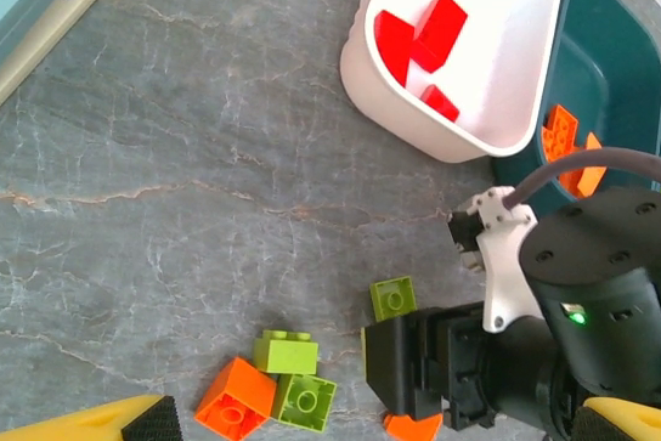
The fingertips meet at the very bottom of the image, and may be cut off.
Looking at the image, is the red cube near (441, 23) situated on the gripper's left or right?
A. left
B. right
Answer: B. right
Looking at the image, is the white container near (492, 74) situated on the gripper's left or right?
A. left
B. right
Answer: B. right
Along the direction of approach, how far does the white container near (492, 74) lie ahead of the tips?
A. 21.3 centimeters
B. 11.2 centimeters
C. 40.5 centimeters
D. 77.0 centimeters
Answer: C. 40.5 centimeters
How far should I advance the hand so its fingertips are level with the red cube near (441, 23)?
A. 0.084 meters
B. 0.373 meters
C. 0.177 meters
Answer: B. 0.373 meters
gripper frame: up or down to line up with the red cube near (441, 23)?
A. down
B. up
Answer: B. up
